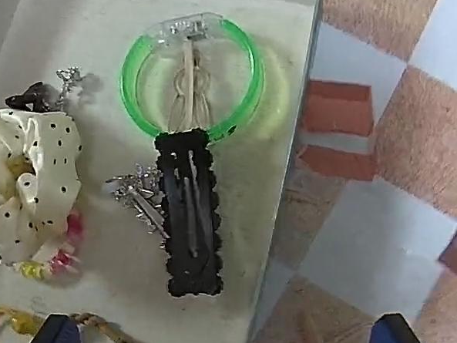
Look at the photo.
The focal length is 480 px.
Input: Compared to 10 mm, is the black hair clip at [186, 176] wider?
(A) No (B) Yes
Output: B
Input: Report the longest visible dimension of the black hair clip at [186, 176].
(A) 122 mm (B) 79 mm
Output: B
